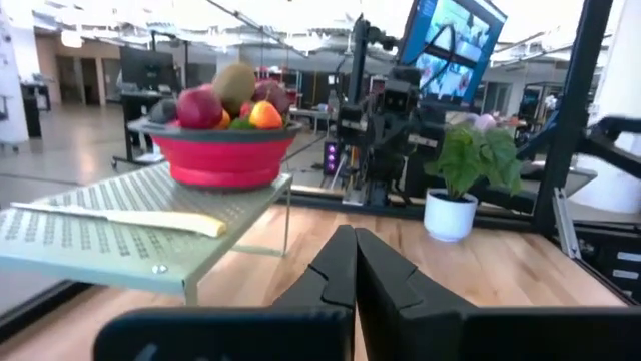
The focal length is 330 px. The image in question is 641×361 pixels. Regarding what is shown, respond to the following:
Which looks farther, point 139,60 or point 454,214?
point 139,60

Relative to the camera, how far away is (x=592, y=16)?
0.532 m

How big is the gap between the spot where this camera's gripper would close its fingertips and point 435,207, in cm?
44.4

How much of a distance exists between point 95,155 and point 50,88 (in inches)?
80.77

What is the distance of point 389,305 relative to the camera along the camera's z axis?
6.4 centimetres

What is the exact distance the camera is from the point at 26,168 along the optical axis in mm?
2736

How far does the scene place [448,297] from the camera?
2.42 inches

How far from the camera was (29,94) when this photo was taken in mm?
3862

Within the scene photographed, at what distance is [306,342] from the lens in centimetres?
3.6

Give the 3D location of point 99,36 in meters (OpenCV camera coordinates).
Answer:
(-2.793, -1.832, 4.003)

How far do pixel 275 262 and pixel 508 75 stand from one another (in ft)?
12.342

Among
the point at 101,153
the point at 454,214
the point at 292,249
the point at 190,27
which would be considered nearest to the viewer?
the point at 292,249

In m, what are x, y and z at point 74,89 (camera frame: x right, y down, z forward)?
(-3.308, -1.246, 4.264)

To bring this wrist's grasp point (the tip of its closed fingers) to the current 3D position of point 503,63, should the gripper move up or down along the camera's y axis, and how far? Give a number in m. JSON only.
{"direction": "up", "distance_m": 1.259}

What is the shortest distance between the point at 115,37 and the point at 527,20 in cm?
468.3

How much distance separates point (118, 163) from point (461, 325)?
3491 millimetres

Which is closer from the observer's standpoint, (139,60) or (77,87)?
(139,60)

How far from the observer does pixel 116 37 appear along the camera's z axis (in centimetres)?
400.0

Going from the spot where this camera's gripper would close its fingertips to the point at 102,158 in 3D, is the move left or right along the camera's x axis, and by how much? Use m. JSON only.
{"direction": "left", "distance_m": 2.127}

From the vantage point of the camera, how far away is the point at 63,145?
338.8cm

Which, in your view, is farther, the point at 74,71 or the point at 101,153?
the point at 74,71

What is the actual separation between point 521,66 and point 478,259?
361.8cm

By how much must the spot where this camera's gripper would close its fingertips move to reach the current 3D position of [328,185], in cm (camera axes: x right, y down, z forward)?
(-0.1, -1.6, 52.9)

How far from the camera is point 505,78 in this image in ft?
11.038

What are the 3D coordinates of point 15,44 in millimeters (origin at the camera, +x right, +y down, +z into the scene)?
(-3627, -1634, 3792)

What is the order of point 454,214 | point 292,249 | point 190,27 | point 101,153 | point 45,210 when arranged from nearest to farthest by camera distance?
point 45,210, point 292,249, point 454,214, point 101,153, point 190,27

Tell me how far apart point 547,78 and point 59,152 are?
4.972m
